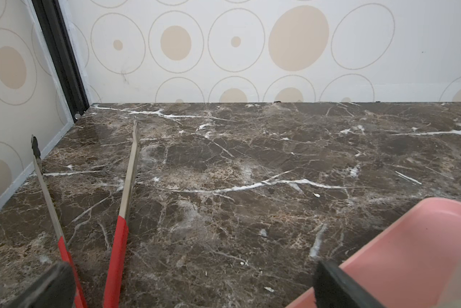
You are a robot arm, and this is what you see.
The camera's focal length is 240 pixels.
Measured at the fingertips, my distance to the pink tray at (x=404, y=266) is twenty-two centimetres.
